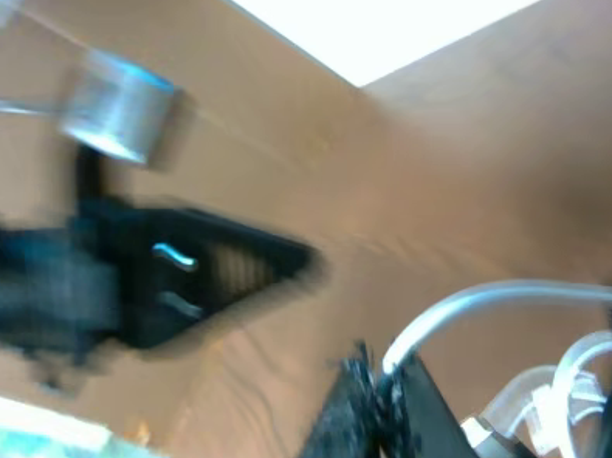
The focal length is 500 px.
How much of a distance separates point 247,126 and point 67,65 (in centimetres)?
31.5

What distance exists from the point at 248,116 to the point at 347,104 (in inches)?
7.83

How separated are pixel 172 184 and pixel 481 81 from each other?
1.997 ft

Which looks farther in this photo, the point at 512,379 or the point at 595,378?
the point at 512,379

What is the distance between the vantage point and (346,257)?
635 millimetres

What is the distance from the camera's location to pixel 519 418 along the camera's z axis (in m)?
0.30

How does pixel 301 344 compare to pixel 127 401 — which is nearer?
pixel 301 344

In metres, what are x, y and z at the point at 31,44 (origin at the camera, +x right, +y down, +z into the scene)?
(-0.450, -0.308, 0.877)

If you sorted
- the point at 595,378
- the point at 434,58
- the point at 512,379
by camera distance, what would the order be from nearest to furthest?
the point at 595,378 → the point at 512,379 → the point at 434,58

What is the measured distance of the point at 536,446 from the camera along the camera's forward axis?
0.929 feet

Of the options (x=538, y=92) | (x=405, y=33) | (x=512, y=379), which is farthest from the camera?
(x=405, y=33)

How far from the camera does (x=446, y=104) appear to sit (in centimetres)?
57.8

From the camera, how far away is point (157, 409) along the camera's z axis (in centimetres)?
97.8

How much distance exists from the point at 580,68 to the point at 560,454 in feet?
1.00

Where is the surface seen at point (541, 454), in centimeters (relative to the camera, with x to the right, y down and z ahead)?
(13.5, 13.0, 27.7)

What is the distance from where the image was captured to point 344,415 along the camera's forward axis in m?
0.07

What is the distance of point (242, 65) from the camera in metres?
0.98

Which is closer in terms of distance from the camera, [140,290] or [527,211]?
[140,290]

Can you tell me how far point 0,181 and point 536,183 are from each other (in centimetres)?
82.5

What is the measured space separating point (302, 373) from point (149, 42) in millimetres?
663

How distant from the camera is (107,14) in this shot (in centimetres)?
90.6

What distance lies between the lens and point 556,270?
0.33 metres

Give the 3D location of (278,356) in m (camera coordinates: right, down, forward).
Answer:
(-0.034, 0.169, 0.683)
